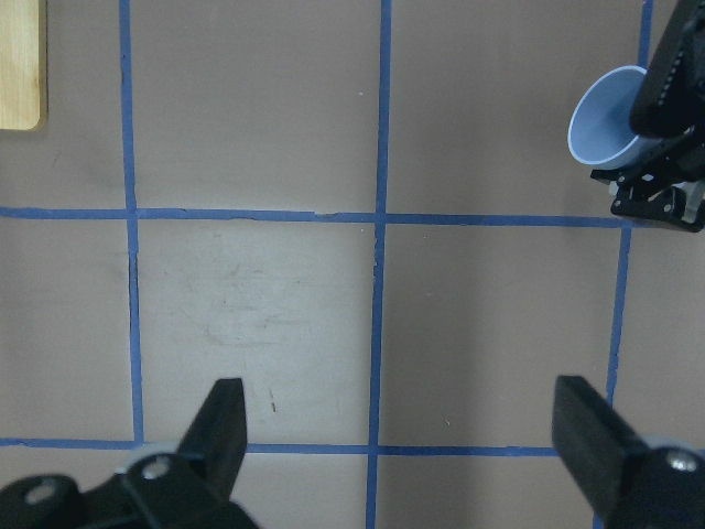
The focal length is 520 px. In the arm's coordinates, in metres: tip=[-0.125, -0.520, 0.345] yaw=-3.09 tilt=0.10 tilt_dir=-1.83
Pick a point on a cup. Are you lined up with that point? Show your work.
Cup: pixel (603, 142)
Going straight down, the gripper lands at: (371, 262)
Error right in the image ≈ 0.186 m
Error up in the image ≈ 0.104 m
Image right, in the arm's axes = (cos(yaw), sin(yaw)) = (cos(-3.09), sin(-3.09)) = (-0.999, -0.052)
Image up, in the arm's axes = (-sin(yaw), cos(yaw)) = (0.052, -0.999)
Move = error right × image right + error up × image up = 0.186 × (-0.999, -0.052) + 0.104 × (0.052, -0.999) = (-0.180, -0.114) m
Goal = tip + move = (-0.125, -0.520) + (-0.180, -0.114) = (-0.305, -0.634) m
Distance to move = √((-0.180)² + (-0.114)²) = 0.213 m
Lined up (within 0.02 m)? 0.213 ≥ 0.02, so no
